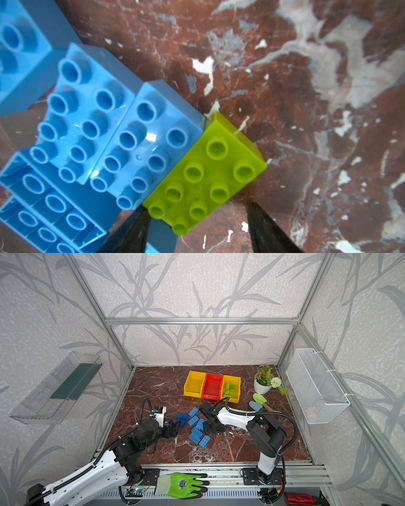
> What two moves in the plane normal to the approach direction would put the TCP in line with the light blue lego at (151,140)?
21 mm to the left, 52 mm up
